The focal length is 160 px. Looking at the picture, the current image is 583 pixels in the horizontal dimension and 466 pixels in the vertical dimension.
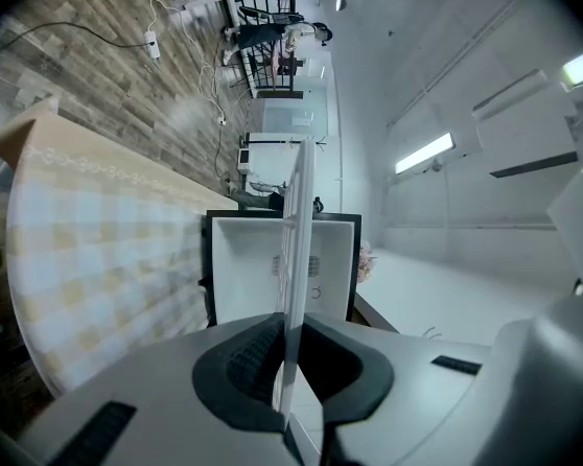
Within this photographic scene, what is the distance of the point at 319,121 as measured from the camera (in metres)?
3.024

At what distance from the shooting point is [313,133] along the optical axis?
9.891 ft

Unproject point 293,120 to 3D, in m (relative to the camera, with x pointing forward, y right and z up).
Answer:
(2.983, 0.047, 2.428)

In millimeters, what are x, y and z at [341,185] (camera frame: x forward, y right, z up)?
(2973, 980, 937)

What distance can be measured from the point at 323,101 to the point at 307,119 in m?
0.698

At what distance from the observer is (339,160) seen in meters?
2.950

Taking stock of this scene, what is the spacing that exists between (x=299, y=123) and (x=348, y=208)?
2.092m

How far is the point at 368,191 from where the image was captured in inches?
119.26

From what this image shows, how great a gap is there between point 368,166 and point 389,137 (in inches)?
41.70

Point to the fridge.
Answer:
(247, 269)

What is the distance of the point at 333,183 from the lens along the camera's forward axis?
2956 mm

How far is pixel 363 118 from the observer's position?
2.973 meters

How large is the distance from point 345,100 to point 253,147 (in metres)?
2.432

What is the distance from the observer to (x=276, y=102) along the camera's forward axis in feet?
9.677

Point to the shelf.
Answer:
(298, 236)

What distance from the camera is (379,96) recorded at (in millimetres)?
2968
